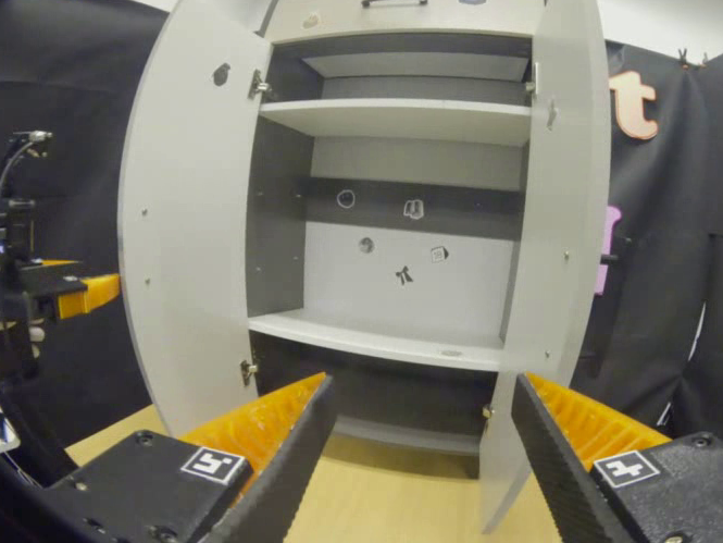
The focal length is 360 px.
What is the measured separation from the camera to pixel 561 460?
0.078 m

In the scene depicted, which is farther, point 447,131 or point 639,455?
point 447,131

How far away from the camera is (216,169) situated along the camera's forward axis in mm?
518

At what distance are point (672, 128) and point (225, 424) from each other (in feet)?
4.452

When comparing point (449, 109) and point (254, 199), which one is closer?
point (449, 109)

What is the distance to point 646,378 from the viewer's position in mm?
898

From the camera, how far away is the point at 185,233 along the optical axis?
0.480 m

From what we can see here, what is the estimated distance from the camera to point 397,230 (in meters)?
0.864

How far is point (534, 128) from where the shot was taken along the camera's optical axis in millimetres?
421

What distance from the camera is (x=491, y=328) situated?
839 mm

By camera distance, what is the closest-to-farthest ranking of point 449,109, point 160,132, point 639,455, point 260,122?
point 639,455
point 160,132
point 449,109
point 260,122

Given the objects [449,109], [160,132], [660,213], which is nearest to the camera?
[160,132]

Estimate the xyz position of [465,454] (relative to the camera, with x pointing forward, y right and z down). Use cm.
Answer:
(61.0, 19.5, 43.8)

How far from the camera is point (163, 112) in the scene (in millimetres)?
372

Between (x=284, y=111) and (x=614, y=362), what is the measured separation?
1.299 meters

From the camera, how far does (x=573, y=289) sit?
23.5 cm

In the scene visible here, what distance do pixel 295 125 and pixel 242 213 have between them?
26.1 centimetres

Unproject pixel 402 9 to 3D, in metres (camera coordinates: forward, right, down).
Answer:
(0.440, 0.045, -0.514)

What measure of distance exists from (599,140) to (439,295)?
0.700m

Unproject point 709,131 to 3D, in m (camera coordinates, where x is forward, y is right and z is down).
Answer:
(0.636, 1.169, -0.535)

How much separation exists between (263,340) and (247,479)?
0.693m

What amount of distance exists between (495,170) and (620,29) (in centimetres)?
96.7

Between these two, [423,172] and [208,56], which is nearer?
[208,56]
